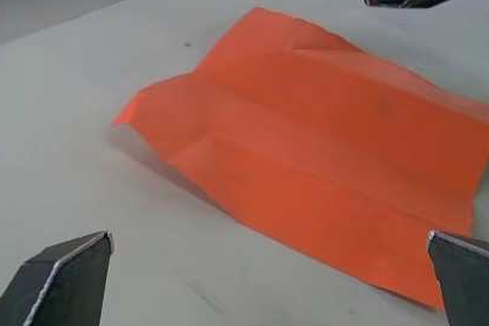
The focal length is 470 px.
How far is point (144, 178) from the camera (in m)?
0.197
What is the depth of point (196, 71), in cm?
24.2
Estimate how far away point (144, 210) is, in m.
0.185
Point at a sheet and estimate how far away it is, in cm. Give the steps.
Location: (317, 165)
Endpoints: (174, 76), (472, 214)
Size in the image = sqrt((472 - 174)^2 + (214 - 76)^2) = 328 px
Actual size: about 15.0 cm
Distance from the camera = focal length * actual size / size in the image = 470 * 15.0 / 328 = 21.5 cm
